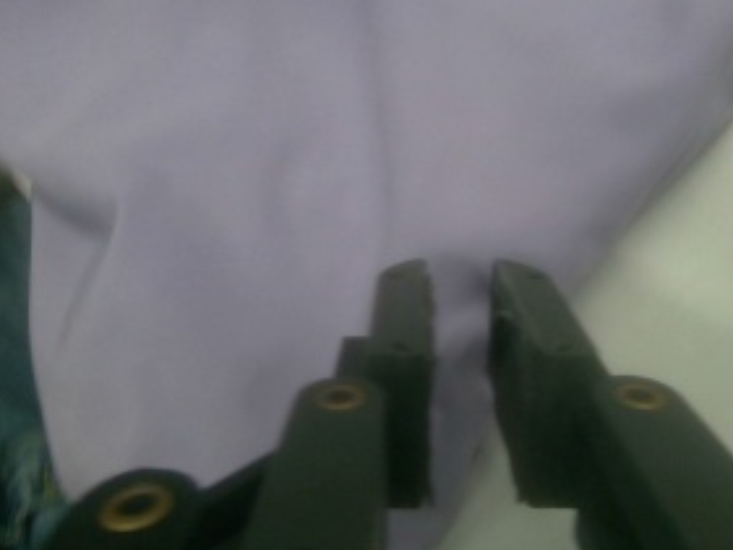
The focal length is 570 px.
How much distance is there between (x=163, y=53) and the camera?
0.604 ft

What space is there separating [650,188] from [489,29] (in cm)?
6.1

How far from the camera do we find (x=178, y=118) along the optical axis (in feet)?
0.575

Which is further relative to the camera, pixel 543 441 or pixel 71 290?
pixel 71 290

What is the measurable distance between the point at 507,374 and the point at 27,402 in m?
0.257

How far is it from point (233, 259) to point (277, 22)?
75 mm

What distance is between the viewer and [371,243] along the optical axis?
144mm

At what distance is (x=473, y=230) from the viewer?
13.2 centimetres

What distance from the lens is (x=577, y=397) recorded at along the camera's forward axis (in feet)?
0.237

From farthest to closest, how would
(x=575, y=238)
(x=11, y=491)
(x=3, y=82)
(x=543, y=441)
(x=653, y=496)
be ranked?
(x=11, y=491)
(x=3, y=82)
(x=575, y=238)
(x=543, y=441)
(x=653, y=496)

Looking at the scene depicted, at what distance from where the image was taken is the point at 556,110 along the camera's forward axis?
5.25 inches

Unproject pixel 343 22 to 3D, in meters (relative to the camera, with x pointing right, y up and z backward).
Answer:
(-0.007, 0.075, -0.167)

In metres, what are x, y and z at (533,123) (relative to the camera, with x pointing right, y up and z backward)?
(0.041, 0.037, -0.135)

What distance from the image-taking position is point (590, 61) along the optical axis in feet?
0.435

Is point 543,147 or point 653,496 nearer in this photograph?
point 653,496

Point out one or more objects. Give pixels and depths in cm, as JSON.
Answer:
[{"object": "lilac cloth", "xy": [314, 152], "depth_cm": 16.2}]

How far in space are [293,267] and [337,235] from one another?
14 mm

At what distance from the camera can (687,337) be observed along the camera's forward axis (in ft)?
0.391
